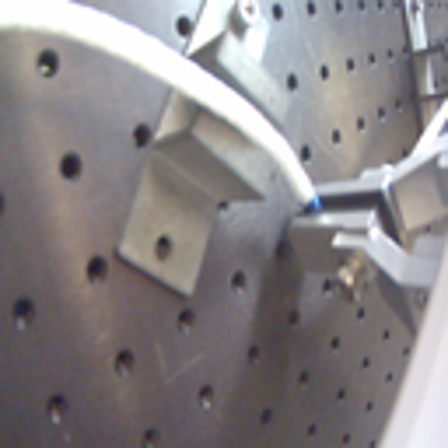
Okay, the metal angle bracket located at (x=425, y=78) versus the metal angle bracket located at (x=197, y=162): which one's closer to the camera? The metal angle bracket located at (x=197, y=162) sits closer.
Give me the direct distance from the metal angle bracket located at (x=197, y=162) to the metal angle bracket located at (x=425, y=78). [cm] It's about 21.7 centimeters.
